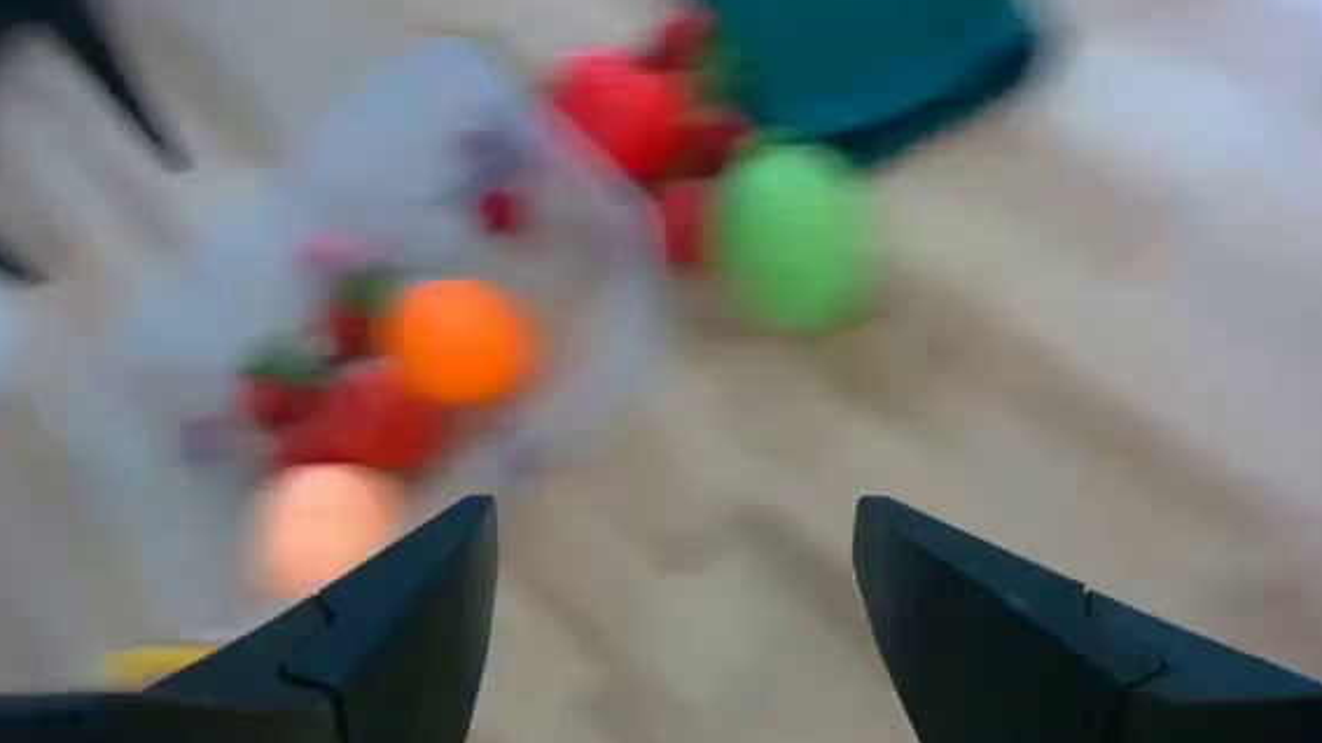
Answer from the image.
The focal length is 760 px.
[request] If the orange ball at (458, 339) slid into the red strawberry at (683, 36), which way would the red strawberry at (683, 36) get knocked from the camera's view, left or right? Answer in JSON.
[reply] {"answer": "right"}
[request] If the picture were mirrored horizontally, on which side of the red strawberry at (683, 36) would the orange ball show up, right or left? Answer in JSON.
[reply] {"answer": "right"}
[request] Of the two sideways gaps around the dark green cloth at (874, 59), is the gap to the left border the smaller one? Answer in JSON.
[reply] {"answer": "no"}
